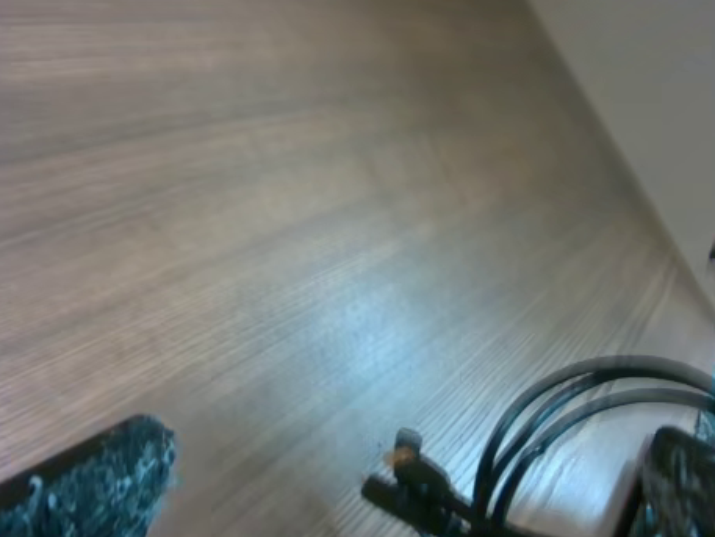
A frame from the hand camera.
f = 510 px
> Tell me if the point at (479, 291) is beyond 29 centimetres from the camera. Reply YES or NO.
YES.
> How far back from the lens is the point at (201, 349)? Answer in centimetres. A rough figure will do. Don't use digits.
Thirty-three centimetres.
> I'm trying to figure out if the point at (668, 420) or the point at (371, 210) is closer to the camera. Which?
The point at (371, 210).
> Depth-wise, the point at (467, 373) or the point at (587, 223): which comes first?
The point at (467, 373).
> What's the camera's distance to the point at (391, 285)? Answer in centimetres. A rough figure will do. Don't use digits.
Forty-four centimetres.
